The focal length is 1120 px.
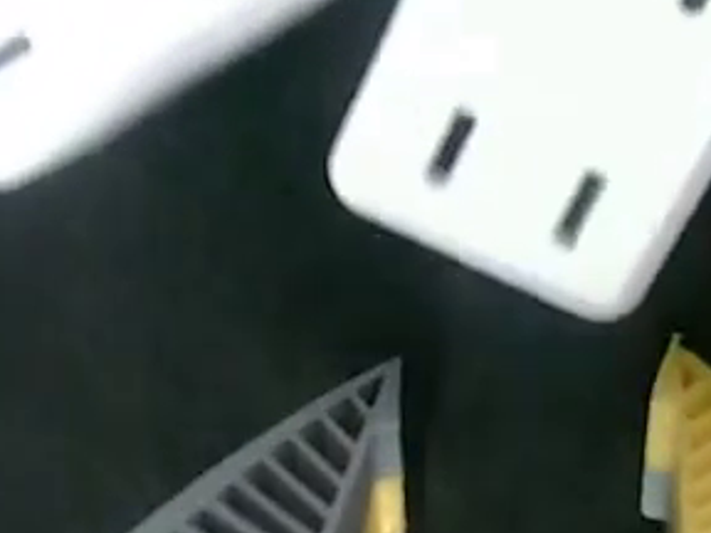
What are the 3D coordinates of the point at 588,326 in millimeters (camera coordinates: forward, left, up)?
(114, -24, -6)

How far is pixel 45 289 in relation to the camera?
0.394 ft

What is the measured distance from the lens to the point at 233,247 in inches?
4.57

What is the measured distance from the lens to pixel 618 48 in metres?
0.08

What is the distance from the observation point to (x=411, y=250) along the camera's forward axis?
0.12 metres

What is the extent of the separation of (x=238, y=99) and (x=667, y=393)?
0.171 ft

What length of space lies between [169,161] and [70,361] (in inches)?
0.98

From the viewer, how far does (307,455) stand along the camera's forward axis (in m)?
0.11

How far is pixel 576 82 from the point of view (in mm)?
85

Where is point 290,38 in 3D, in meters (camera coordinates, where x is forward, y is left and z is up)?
(0.108, 0.006, 0.022)

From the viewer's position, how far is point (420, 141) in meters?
0.09

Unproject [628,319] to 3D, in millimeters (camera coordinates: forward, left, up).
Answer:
(114, -28, -6)

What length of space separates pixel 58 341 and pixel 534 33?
64 mm

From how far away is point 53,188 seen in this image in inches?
4.59

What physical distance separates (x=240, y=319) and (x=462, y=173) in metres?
0.04

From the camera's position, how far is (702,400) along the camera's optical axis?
0.11 meters

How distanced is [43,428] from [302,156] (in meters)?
0.04

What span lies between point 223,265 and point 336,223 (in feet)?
0.04
